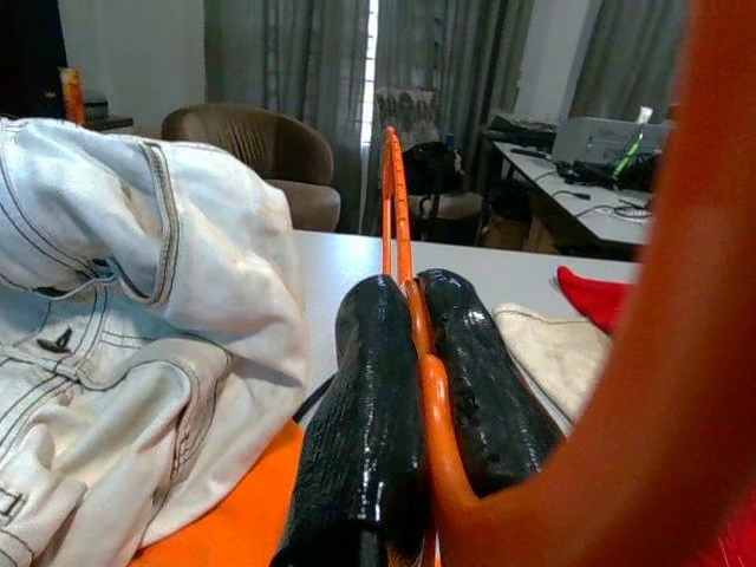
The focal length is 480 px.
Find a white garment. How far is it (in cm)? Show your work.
Location: (135, 425)
Edges: (154, 141), (154, 541)
Size in the image = 541 − 141 = 400 px
Real size ≈ 19.6 cm
Depth = focal length × real size / size in the image = 480 × 19.6 / 400 = 23.5 cm
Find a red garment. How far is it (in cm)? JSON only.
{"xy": [597, 298], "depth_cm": 57.2}
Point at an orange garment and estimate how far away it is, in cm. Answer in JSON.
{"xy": [240, 532], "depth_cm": 23.9}
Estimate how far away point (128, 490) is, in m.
0.204
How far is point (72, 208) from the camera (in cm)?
21.4
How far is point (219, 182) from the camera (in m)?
0.253
